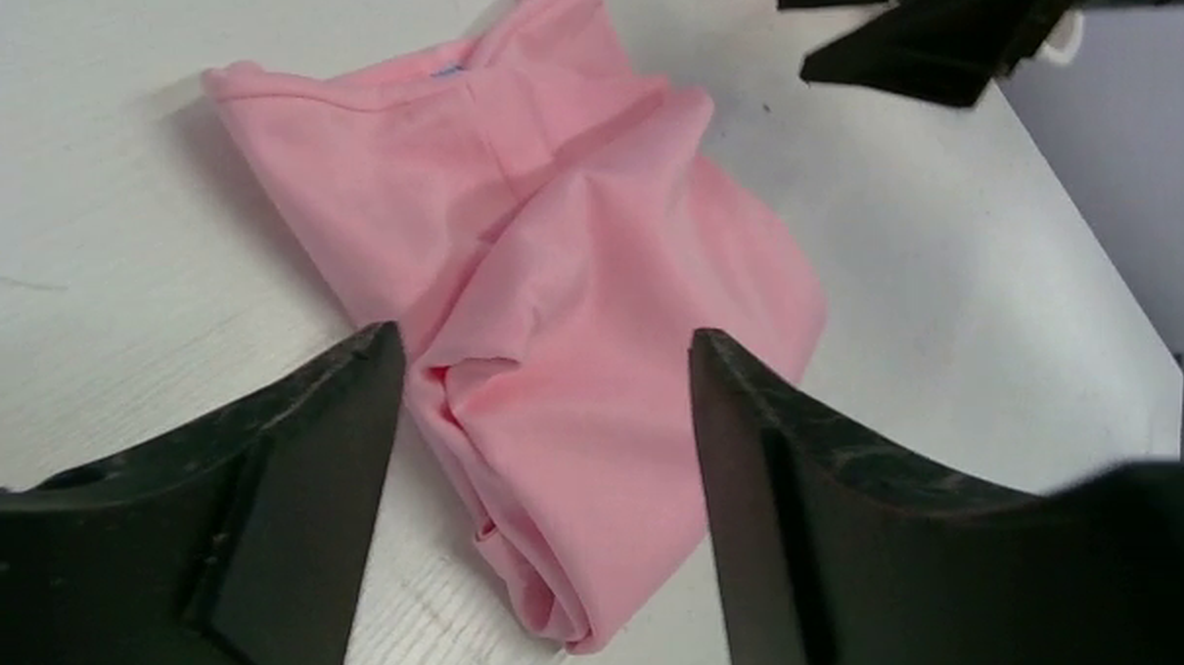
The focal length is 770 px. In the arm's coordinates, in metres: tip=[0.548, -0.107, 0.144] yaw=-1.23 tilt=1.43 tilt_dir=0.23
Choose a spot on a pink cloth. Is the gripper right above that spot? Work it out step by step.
Pink cloth: at (503, 192)
Where the gripper would land: (331, 468)
Gap right in the picture: about 0.048 m
Gap up in the picture: about 0.112 m
Picture right, in the arm's axes = (cos(yaw), sin(yaw)) = (cos(-1.23), sin(-1.23)) = (0.334, -0.942)
Picture up, in the arm's axes = (-sin(yaw), cos(yaw)) = (0.942, 0.334)
Move = gap right * picture right + gap up * picture up = 0.048 * (0.334, -0.942) + 0.112 * (0.942, 0.334) = (0.122, -0.008) m
New position = tip + move = (0.548, -0.107) + (0.122, -0.008) = (0.670, -0.115) m
Length of the move = sqrt(0.122^2 + (-0.008)^2) = 0.122 m
Lined up (within 0.02 m)? 0.122 >= 0.02, so no
